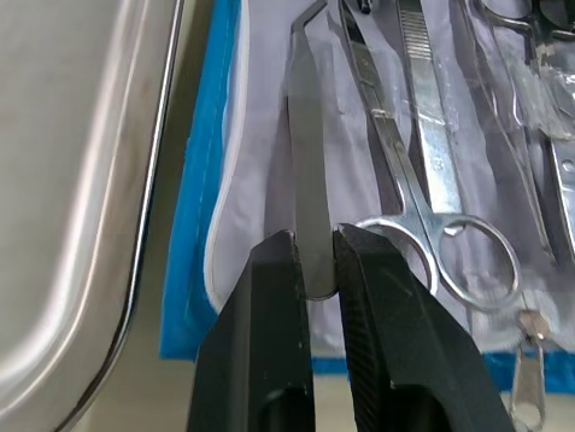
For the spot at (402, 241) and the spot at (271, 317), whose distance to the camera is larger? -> the spot at (402, 241)
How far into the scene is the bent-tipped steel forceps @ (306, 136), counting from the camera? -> 5.1 in
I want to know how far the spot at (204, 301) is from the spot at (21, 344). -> 2.0 in
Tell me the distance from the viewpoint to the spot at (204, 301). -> 4.3 in
